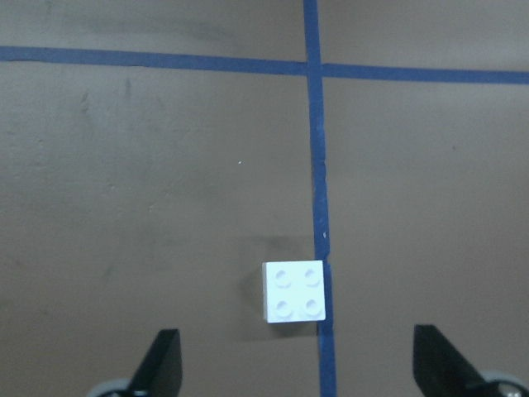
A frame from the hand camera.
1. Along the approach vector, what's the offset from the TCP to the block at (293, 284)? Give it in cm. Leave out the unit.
5.2
